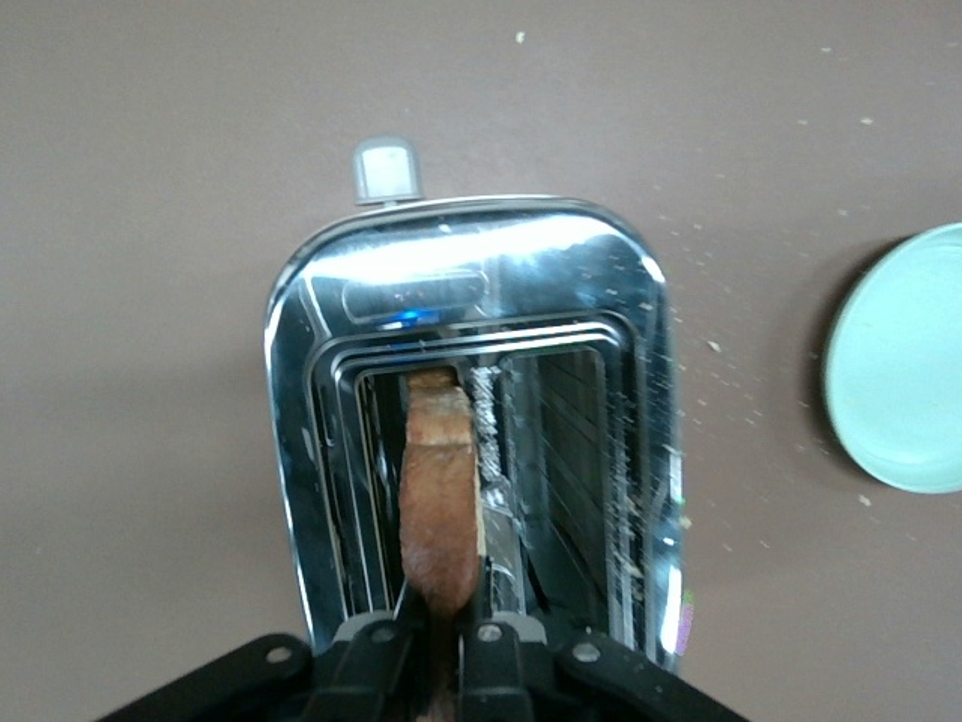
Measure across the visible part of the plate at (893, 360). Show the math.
Physical size ≈ 17.5 cm
Opposite edges: (892, 250), (892, 485)
Size in the image = 485 - 250 = 235 px
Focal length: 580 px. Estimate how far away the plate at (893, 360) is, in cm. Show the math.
Depth = focal length * physical size / size in the image = 580 * 17.5 / 235 = 43.2 cm
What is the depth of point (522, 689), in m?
0.094
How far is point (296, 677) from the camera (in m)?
0.106
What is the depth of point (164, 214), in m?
0.349
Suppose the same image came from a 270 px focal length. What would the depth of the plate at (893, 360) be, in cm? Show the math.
Depth = focal length * physical size / size in the image = 270 * 17.5 / 235 = 20.1 cm
